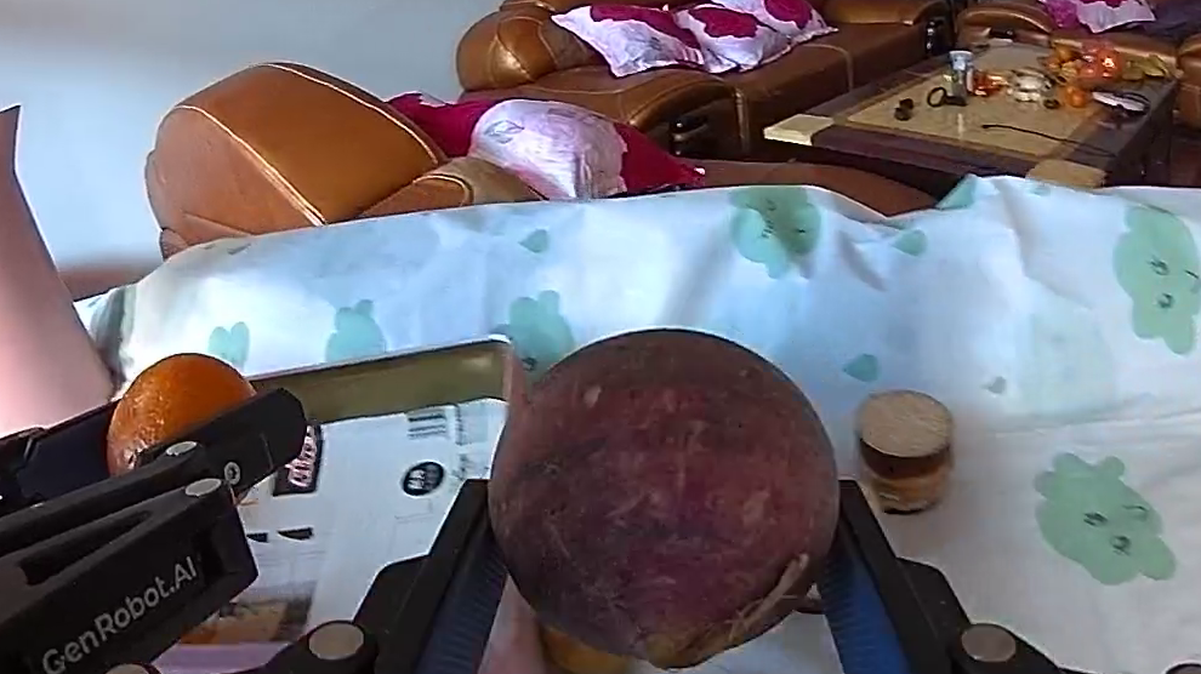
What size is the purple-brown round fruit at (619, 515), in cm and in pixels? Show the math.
Physical size ≈ 4.6 cm
Opposite edges: (508, 567), (820, 422)
Size in pixels = √((820 − 508)² + (567 − 422)²) = 344 px
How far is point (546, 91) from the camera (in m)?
2.29
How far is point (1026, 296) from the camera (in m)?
0.28
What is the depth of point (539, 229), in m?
0.34
